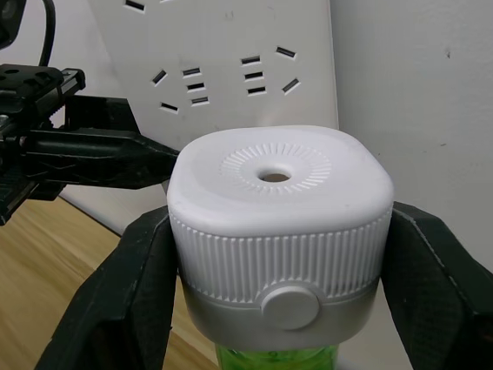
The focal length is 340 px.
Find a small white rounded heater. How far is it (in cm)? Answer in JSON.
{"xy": [281, 220], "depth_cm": 7.0}
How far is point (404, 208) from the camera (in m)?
0.09
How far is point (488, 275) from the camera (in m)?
0.06
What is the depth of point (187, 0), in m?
0.12
